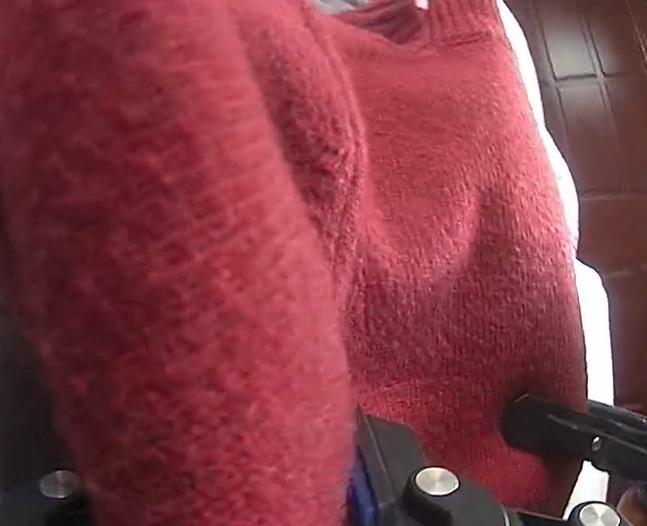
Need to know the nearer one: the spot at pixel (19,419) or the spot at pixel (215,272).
spot at pixel (215,272)

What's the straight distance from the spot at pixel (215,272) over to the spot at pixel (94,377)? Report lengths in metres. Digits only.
0.021

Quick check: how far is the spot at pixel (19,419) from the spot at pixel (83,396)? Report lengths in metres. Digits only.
0.090

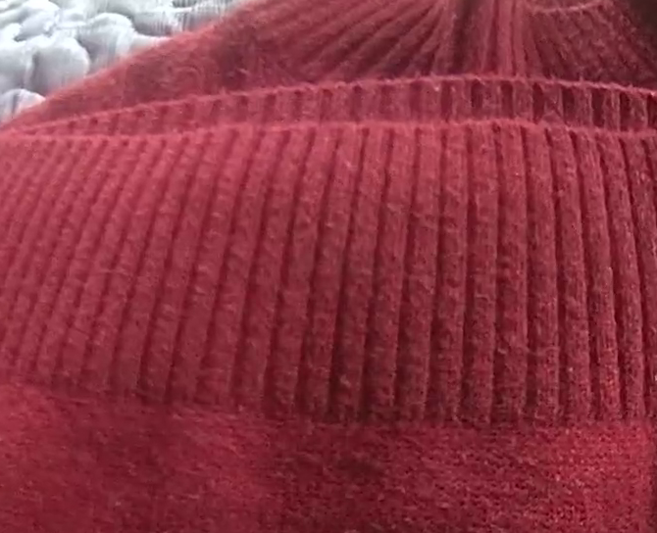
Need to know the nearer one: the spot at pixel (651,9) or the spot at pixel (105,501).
spot at pixel (105,501)

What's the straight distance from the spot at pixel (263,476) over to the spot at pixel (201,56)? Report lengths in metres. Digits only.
0.122

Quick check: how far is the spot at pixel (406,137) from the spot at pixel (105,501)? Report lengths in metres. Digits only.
0.103

